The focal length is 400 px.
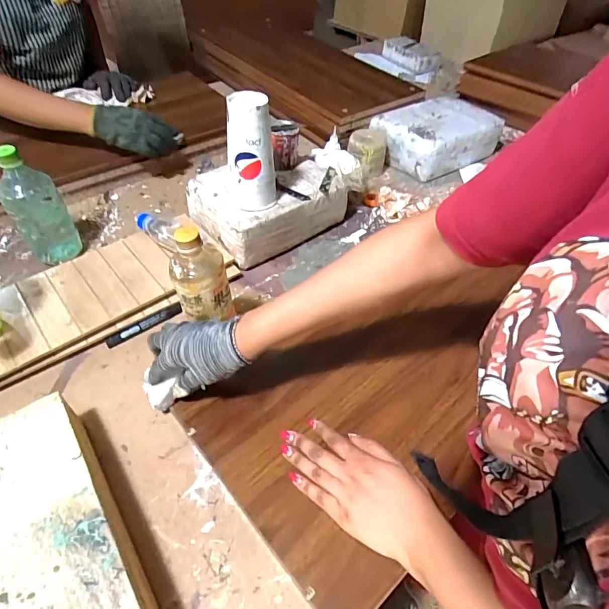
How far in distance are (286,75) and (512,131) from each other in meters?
0.672

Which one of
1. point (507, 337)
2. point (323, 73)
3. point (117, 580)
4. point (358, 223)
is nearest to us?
point (507, 337)

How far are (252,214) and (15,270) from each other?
1.458ft

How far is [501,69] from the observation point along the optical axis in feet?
3.996

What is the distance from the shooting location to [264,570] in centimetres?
40.6

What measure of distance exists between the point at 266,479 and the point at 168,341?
0.647 ft

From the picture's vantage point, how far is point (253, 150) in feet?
2.086

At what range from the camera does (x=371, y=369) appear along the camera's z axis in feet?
1.845

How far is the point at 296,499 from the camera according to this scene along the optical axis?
440 millimetres

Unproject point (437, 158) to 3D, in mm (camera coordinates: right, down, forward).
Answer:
(312, -344, 943)

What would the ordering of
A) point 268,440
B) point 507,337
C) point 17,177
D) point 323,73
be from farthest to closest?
point 323,73
point 17,177
point 268,440
point 507,337

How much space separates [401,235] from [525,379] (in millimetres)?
202

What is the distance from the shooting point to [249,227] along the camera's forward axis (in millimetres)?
685

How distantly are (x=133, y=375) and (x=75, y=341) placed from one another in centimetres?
10.3

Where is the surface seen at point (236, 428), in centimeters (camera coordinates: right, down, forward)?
(-8.5, 15.6, 50.4)

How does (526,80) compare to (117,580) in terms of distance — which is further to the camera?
(526,80)

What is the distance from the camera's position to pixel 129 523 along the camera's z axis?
0.436 m

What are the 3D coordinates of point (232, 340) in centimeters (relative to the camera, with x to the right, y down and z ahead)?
(-8.1, 4.0, 45.2)

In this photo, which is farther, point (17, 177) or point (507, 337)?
point (17, 177)

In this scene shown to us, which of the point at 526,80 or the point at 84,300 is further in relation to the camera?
the point at 526,80

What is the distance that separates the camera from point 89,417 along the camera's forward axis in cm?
52.8

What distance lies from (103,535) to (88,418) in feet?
0.665

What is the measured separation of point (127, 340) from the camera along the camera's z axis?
62.7 centimetres
